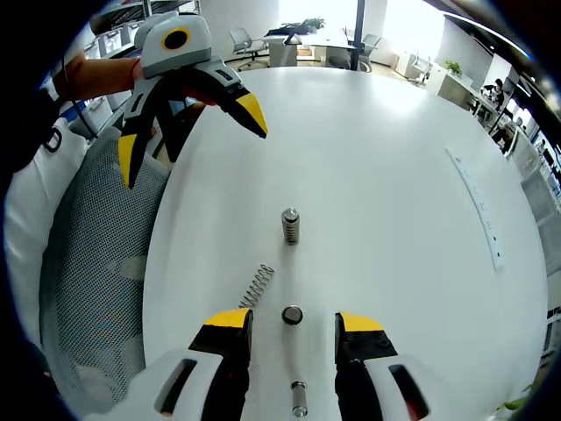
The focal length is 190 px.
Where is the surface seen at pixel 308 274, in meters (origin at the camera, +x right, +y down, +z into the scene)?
(0.021, 0.052, 0.191)

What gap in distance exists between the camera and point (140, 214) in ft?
0.722

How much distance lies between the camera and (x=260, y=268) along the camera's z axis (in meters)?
0.194

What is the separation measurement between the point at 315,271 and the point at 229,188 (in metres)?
0.157

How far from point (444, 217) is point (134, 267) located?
1.562ft

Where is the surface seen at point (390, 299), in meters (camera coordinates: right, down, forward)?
(0.114, 0.084, 0.174)

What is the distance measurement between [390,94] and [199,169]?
0.561 m

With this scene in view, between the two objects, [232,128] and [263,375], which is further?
[232,128]

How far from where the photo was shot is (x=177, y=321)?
166 mm

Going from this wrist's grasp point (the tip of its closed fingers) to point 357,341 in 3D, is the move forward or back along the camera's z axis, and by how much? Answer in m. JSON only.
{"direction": "back", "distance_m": 0.054}

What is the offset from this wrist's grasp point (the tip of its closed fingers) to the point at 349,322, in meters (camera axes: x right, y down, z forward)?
(0.030, -0.007, -0.035)

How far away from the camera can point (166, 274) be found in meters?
0.190

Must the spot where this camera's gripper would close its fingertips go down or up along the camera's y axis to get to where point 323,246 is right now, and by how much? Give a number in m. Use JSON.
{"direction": "up", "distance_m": 0.038}

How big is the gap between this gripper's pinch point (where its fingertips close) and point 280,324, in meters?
0.059

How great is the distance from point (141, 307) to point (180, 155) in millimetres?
266

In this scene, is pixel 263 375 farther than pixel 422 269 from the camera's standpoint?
No

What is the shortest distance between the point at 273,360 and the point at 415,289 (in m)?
0.179

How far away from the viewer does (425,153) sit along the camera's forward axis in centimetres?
27.8

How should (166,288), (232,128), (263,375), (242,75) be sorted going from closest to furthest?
1. (263,375)
2. (166,288)
3. (232,128)
4. (242,75)

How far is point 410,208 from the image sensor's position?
0.734 feet

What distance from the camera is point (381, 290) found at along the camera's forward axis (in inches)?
7.04

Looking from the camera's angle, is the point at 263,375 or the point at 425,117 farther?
the point at 425,117

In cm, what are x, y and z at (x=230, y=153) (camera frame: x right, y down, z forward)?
(-9.4, -11.5, 27.4)

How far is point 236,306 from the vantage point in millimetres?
177

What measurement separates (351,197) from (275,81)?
43.2 cm

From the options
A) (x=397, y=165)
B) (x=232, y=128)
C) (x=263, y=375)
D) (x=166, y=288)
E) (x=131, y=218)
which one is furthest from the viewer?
(x=232, y=128)

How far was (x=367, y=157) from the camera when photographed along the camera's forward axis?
265mm
